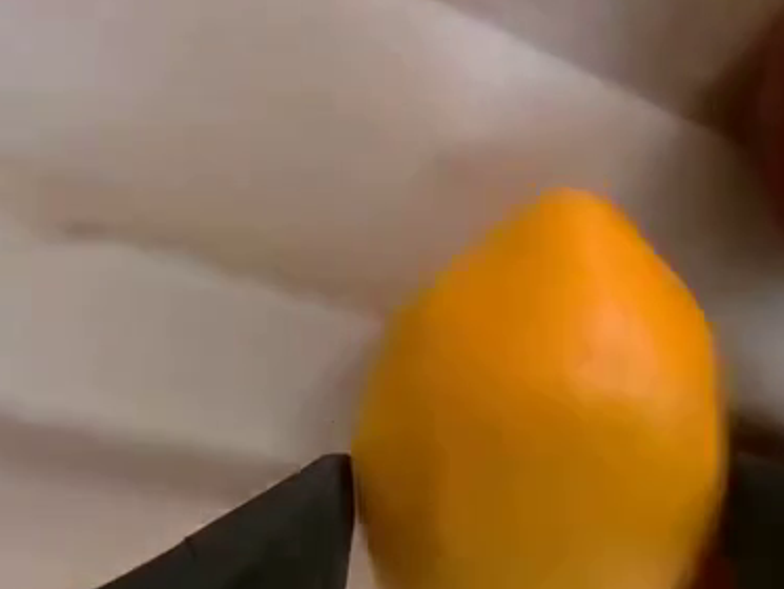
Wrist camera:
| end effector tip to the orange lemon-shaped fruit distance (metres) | 0.019 |
